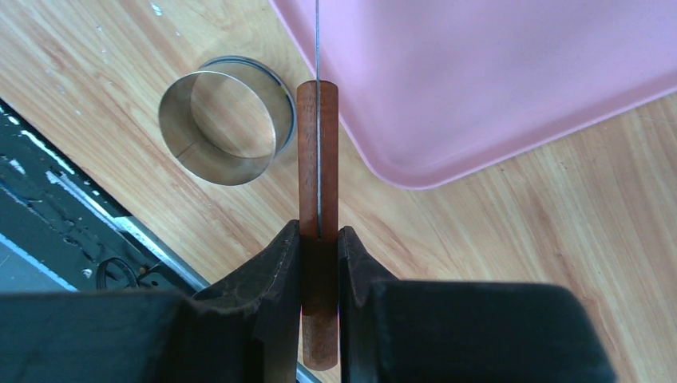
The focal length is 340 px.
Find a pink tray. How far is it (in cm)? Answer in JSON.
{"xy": [471, 79], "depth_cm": 18.5}
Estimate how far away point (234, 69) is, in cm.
18.0
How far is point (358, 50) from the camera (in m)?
0.186
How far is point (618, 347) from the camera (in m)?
0.275
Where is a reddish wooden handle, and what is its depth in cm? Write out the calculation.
Location: (318, 247)
Endpoints: (300, 225), (337, 224)
Apparent size = sqrt((337 - 300)^2 + (225 - 224)^2) = 37 px
True size ≈ 1.3 cm
Distance from the camera = focal length * true size / apparent size = 340 * 1.3 / 37 = 11.9 cm
